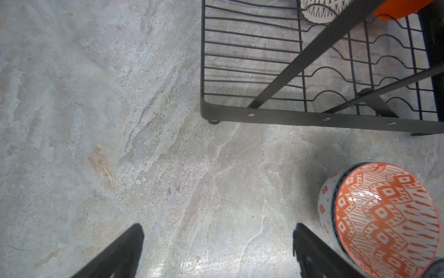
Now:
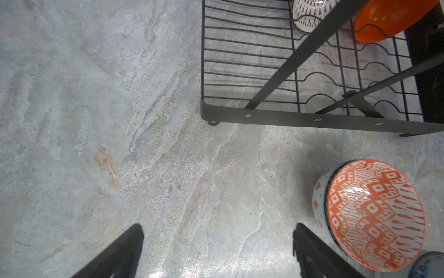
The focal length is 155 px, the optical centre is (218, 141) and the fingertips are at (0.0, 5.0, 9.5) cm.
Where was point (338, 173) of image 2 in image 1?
[347, 176]
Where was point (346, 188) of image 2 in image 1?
[354, 191]
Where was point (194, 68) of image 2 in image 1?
[194, 63]
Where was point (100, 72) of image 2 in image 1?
[93, 67]
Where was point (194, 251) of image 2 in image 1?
[193, 256]
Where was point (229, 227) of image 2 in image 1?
[230, 231]
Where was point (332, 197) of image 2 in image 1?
[339, 201]
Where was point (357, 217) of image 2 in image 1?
[365, 222]
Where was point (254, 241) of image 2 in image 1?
[256, 245]
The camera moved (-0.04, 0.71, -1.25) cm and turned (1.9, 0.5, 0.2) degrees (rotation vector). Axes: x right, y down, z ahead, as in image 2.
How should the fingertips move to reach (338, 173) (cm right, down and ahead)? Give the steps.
Same point in image 1: (347, 176)
Lens distortion: small
With the camera's turn undone = (347, 176) rotated by (-1.9, -0.5, -0.2) degrees = (346, 181)
Shift in x = 346 − 338 = 8 px, too small to triangulate
Depth ≈ 18.8 cm
Right of the camera ≈ 14.5 cm
Down from the camera ≈ 3.6 cm
Offset = (right, down, depth) − fingertips = (14.5, 3.6, 18.8) − (0.0, 5.0, 9.5) = (14.5, -1.4, 9.3) cm
Between the fingers? no
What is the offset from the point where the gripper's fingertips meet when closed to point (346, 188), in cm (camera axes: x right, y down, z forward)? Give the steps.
Same point in image 1: (354, 191)
Lens distortion: small
With the camera's turn undone = (354, 191) rotated by (-1.9, -0.5, -0.2) degrees = (353, 196)
Shift in y = 196 − 188 = 8 px, too small to triangulate
Depth ≈ 23.0 cm
Right of the camera ≈ 19.0 cm
Down from the camera ≈ 6.6 cm
Offset = (right, down, depth) − fingertips = (19.0, 6.6, 23.0) − (0.0, 5.0, 9.5) = (19.0, 1.6, 13.5) cm
Between the fingers? no
